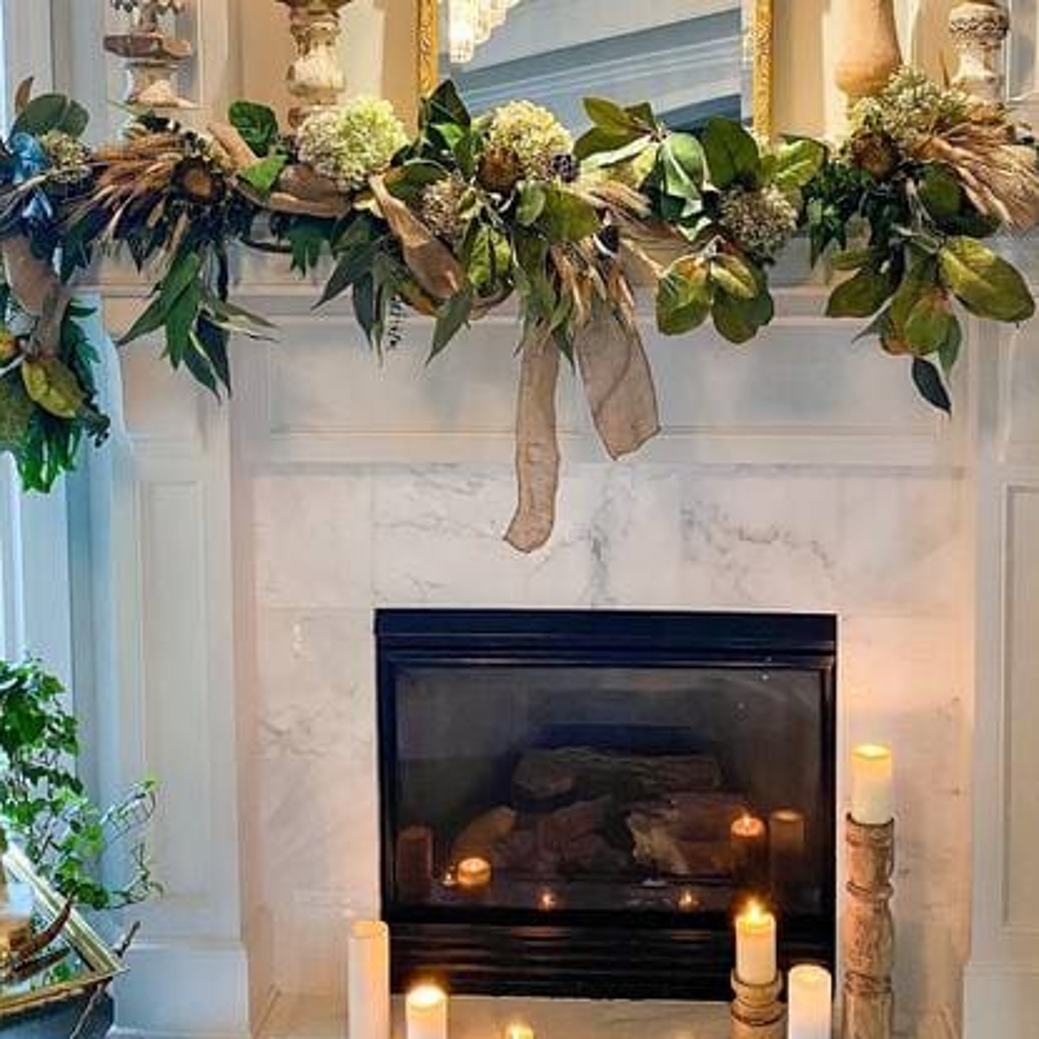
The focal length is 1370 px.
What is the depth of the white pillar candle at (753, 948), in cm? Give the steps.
Edges: (756, 899), (756, 987)
Actual size ≈ 15.1 cm
Apparent size = 987 - 899 = 88 px
Distance = focal length * actual size / apparent size = 1370 * 15.1 / 88 = 235.1 cm
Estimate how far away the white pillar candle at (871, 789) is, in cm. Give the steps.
Edges: (870, 744), (870, 825)
Actual size ≈ 13.7 cm
Apparent size = 825 - 744 = 81 px
Distance = focal length * actual size / apparent size = 1370 * 13.7 / 81 = 231.7 cm
